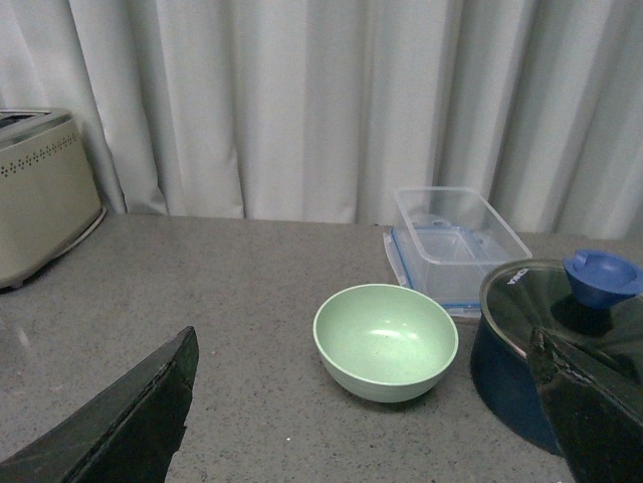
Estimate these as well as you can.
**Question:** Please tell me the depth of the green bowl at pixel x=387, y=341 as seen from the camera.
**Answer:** Around 43.0 centimeters.

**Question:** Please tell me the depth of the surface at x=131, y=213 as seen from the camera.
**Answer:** Around 72.7 centimeters.

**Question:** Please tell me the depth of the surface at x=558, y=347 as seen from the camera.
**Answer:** Around 8.9 centimeters.

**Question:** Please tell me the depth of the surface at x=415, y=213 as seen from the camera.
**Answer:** Around 65.9 centimeters.

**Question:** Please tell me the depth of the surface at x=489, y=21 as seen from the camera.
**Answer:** Around 53.5 centimeters.

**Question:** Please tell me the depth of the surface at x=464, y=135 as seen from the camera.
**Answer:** Around 62.1 centimeters.

